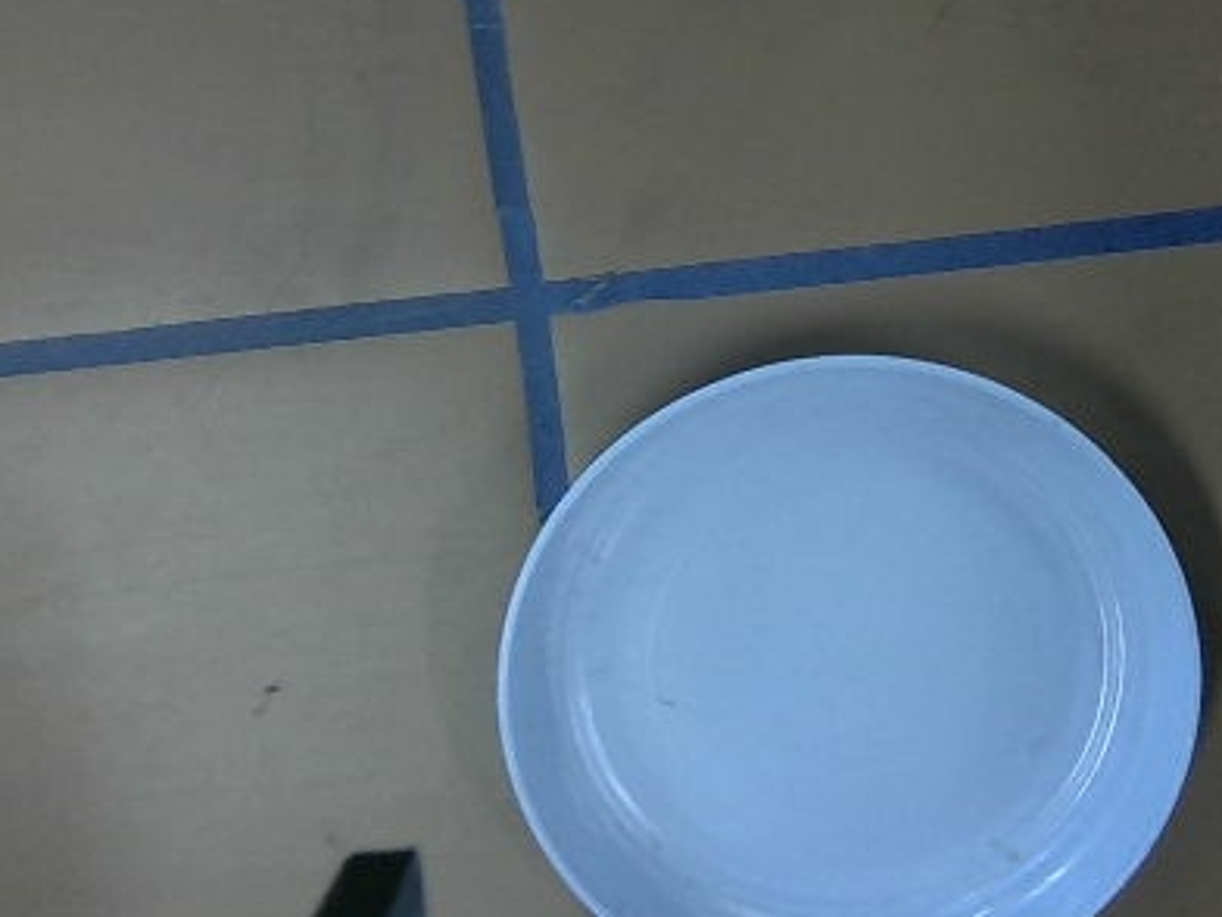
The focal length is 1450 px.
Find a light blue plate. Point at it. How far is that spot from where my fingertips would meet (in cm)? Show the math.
Where the fingertips would meet: at (858, 874), depth ≈ 16.0 cm
Light blue plate: at (852, 687), depth ≈ 42.9 cm
Forward = object depth - fingertip depth = 42.9 - 16.0 = 26.9 cm
Right of the fingertips ≈ 1.8 cm
Down from the fingertips ≈ 4.2 cm
Distance = √(forward² + right² + down²) = √(26.9² + 1.8² + 4.2²) = 27.3 cm
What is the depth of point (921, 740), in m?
0.432
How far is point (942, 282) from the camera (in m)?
0.408
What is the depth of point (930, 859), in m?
0.439
